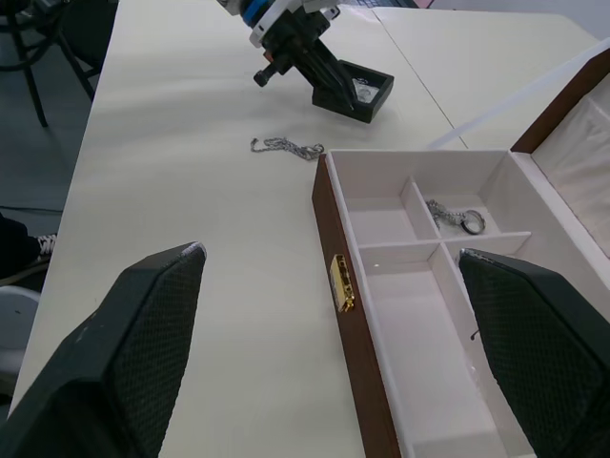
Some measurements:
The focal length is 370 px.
Prompt: I need the actual distance from the spot at pixel (176, 332) to the spot at pixel (400, 144), not the on-screen one.
A. 0.18 metres
B. 0.38 metres
C. 0.79 metres
D. 0.08 metres
Response: B

Prompt: How far into the scene is the spot at pixel (229, 160), counting from the camera?
A. 0.20 metres
B. 0.36 metres
C. 0.11 metres
Response: B

Prompt: the depth at the spot at pixel (176, 332)?
A. 0.08 metres
B. 0.04 metres
Response: A

